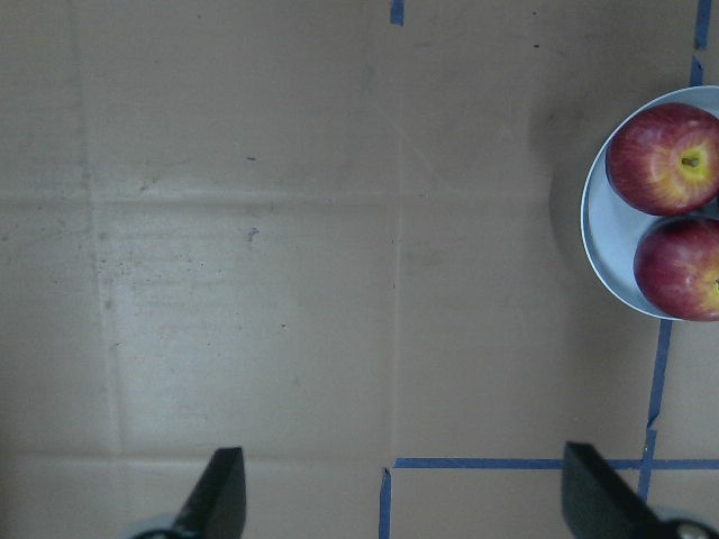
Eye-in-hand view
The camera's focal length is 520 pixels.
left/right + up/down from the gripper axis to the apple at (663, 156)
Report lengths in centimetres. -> Move the gripper 18.8 centimetres right and 11.6 centimetres up.
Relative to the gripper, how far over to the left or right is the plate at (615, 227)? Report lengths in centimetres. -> Roughly 18.9 centimetres right for the plate at (615, 227).
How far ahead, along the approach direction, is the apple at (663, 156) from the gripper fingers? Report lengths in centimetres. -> Something like 19.6 centimetres.
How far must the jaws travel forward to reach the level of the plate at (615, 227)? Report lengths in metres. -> Approximately 0.261 metres.
